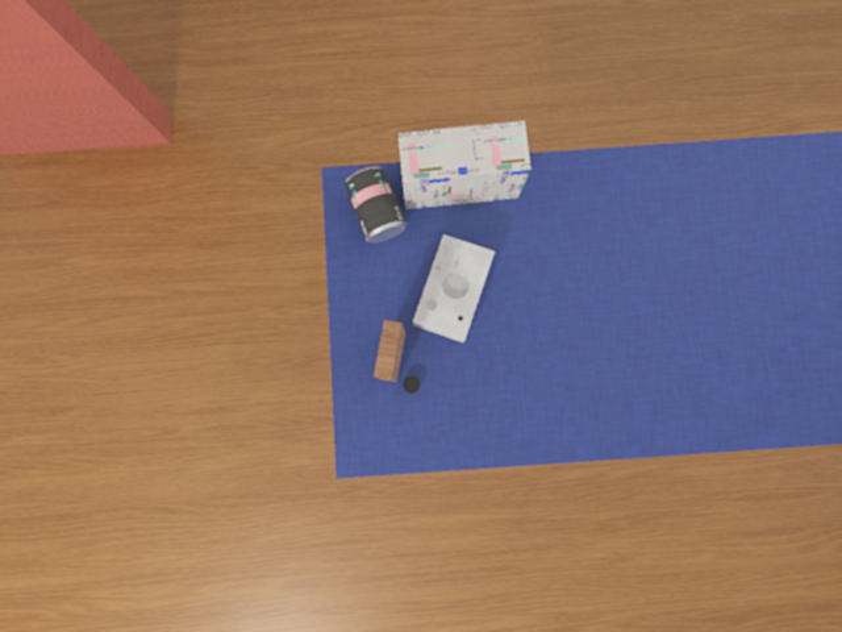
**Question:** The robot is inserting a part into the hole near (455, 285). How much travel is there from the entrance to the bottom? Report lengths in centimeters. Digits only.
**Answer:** 0.9

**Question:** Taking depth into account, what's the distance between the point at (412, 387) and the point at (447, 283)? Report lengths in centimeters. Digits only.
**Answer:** 18.5

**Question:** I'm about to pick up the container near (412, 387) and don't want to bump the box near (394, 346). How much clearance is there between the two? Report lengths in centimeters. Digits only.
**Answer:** 1.1

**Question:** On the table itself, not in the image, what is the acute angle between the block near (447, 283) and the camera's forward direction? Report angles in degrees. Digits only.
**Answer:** 23

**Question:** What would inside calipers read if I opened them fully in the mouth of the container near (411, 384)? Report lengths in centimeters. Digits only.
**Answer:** 2.3

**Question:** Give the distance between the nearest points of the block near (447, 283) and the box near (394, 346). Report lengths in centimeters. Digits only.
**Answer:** 1.9

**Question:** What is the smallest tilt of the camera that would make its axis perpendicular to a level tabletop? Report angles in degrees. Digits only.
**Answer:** 8

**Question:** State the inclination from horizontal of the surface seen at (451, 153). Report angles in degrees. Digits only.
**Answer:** 0

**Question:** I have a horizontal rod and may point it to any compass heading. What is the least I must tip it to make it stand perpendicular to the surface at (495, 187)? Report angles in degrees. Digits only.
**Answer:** 0

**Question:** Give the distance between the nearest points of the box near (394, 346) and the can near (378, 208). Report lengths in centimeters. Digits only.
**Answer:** 15.2

